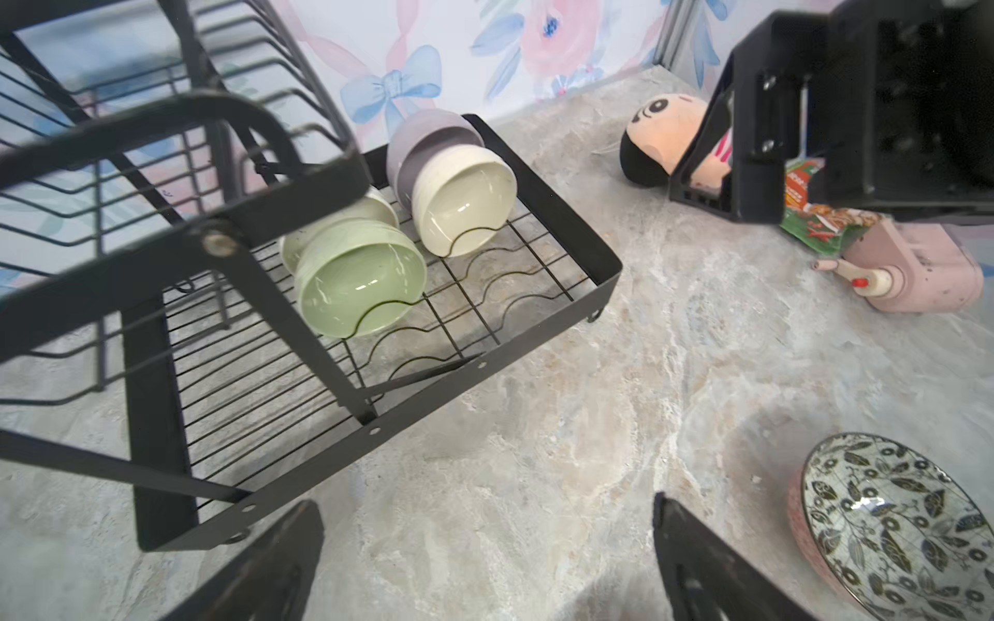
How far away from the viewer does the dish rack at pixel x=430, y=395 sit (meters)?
Roughly 0.273 meters.
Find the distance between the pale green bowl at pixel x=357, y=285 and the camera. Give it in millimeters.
Close to 346 millimeters.
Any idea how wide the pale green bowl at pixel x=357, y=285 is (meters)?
Looks like 0.111 meters.
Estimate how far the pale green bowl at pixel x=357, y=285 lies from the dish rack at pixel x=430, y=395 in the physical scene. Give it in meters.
That's roughly 0.141 meters.
